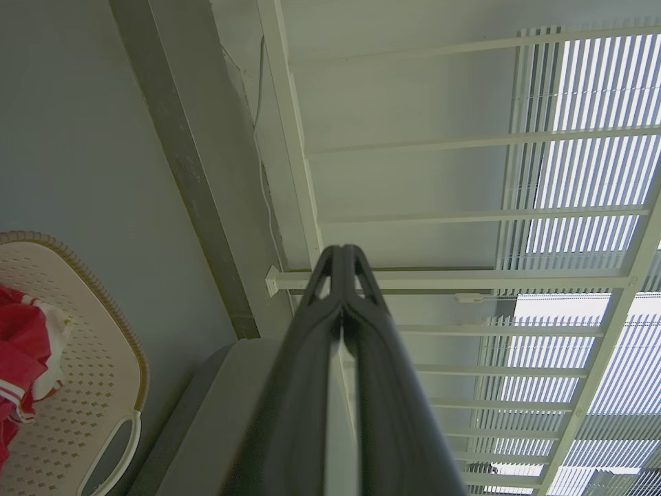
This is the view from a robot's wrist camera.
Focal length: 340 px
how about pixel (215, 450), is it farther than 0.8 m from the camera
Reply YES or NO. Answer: NO
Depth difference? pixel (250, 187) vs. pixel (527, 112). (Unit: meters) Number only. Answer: 0.16
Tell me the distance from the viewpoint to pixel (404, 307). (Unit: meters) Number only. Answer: 1.18
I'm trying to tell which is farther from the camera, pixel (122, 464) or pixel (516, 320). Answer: pixel (516, 320)
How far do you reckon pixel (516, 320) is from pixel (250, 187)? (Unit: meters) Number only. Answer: 0.89
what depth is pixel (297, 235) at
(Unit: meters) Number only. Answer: 1.11
